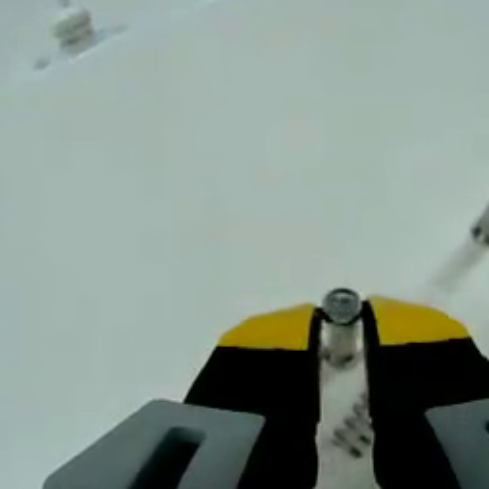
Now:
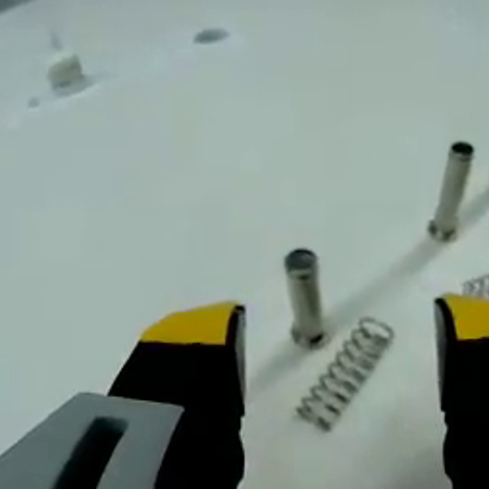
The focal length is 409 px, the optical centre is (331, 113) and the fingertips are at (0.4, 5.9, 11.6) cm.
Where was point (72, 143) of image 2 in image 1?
[80, 111]
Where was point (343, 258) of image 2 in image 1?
[379, 258]
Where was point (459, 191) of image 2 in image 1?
out of view
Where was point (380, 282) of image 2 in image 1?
[419, 290]
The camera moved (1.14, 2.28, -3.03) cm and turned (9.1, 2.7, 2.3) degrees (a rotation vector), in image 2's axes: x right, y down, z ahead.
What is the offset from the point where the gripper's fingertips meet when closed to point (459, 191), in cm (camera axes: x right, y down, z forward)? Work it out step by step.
Same point in image 1: out of view, so can't triangulate
Depth ≈ 19.0 cm
Right of the camera ≈ 6.2 cm
Down from the camera ≈ 3.8 cm
From the fingertips = (right, down, depth) − fingertips = (6.2, 3.8, 19.0) − (0.4, 5.9, 11.6) = (5.8, -2.1, 7.4) cm
Between the fingers? no
